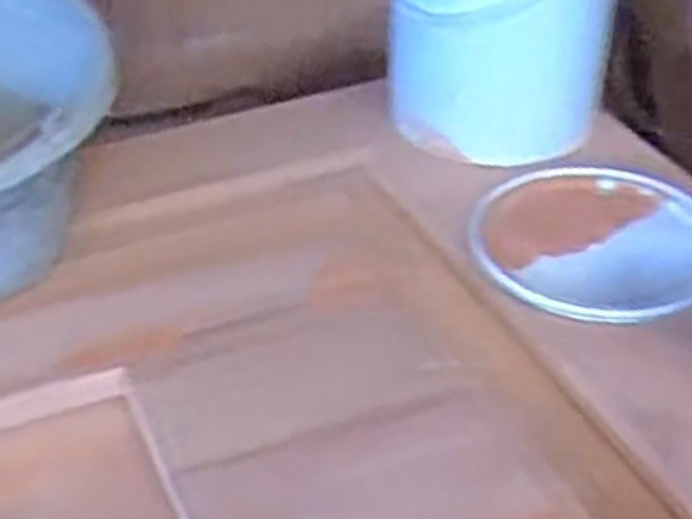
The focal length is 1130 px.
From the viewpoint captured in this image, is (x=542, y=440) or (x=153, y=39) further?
(x=153, y=39)

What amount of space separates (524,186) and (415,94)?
0.389ft

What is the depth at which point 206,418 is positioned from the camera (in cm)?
67.7

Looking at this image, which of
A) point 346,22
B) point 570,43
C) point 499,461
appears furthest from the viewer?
point 346,22

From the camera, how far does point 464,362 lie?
71.3cm

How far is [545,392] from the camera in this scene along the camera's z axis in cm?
71.7

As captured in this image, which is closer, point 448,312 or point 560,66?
point 448,312

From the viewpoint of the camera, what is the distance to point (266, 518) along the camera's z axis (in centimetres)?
60.3

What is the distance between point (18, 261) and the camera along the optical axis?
2.518ft

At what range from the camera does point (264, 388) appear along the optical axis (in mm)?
699

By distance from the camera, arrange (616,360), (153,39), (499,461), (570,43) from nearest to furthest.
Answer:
1. (499,461)
2. (616,360)
3. (570,43)
4. (153,39)

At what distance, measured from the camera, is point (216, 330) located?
0.744 m

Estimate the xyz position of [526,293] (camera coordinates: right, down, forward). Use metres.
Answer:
(0.124, 0.023, 0.790)

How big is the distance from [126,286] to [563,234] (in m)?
0.334

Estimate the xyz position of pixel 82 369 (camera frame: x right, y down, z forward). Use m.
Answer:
(-0.168, 0.070, 0.716)

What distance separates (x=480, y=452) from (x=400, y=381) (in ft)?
0.250

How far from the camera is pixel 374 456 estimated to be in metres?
0.643

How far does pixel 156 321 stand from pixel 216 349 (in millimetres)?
47

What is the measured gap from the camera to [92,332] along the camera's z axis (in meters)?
0.728

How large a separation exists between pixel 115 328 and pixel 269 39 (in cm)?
75.6

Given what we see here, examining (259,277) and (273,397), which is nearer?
(273,397)

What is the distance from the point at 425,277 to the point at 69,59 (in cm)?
31.6

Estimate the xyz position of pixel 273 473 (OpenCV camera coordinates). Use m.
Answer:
(-0.041, 0.120, 0.633)
